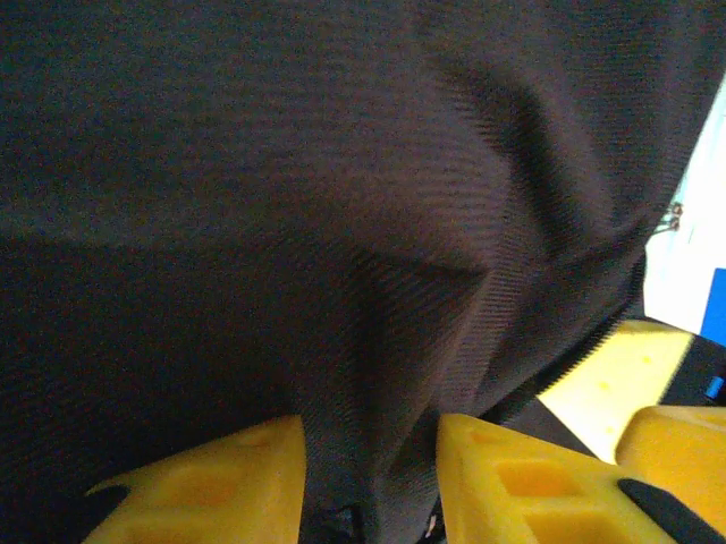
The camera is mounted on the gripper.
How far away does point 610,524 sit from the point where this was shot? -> Depth: 5.5 centimetres.
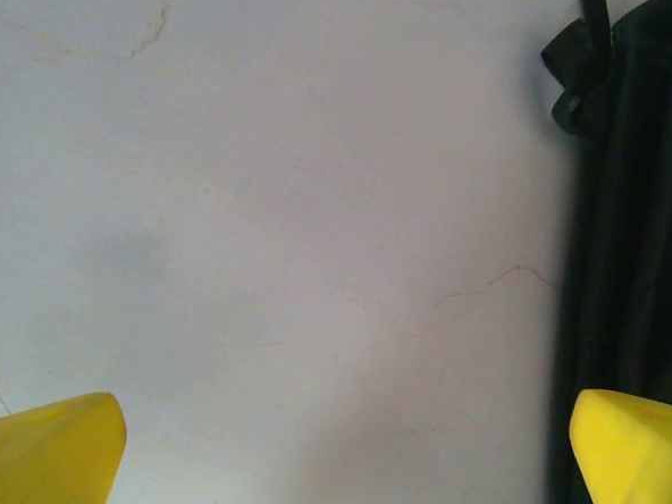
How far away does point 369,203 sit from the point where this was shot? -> Depth: 22.2 centimetres.
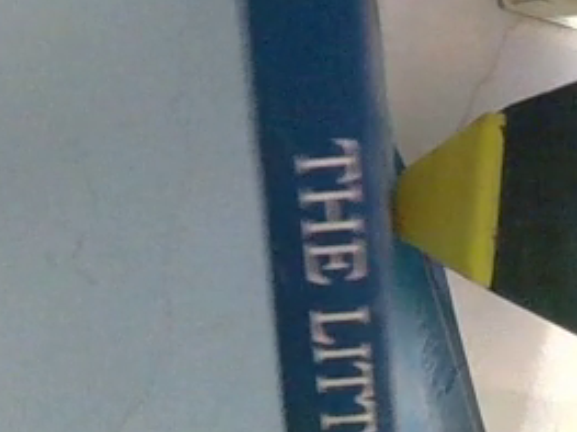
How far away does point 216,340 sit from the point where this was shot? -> Depth: 17.5 centimetres.
